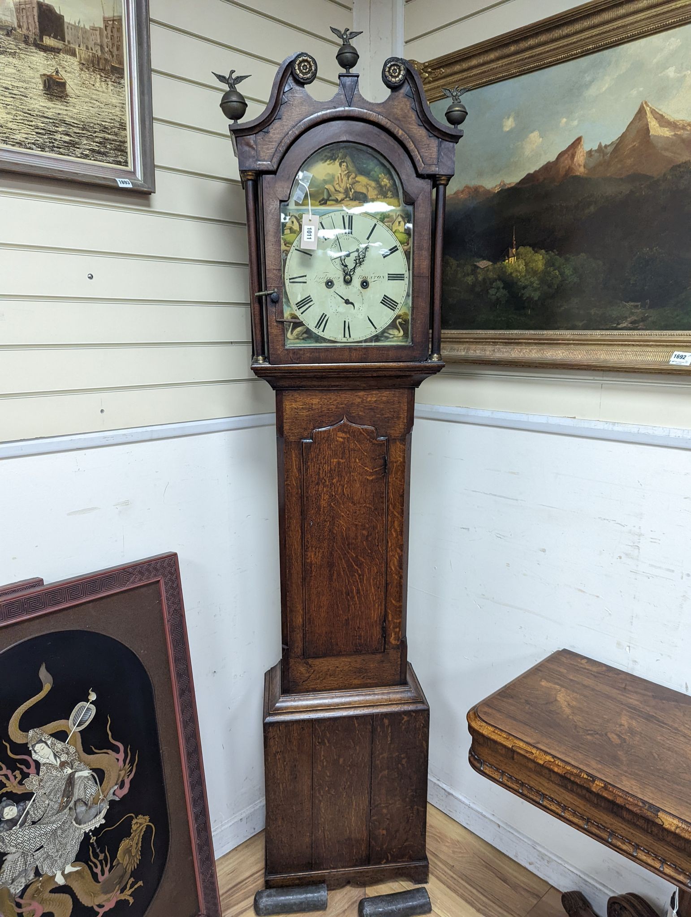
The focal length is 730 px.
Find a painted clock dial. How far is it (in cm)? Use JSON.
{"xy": [347, 251], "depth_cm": 168.1}
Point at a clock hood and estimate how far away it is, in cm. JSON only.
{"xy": [345, 106], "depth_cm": 162.6}
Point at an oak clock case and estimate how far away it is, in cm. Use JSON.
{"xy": [343, 455], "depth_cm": 180.5}
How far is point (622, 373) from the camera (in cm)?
176.2
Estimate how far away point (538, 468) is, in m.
1.963
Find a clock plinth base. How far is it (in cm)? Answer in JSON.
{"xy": [345, 784], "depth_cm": 196.8}
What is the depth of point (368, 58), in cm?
215.7
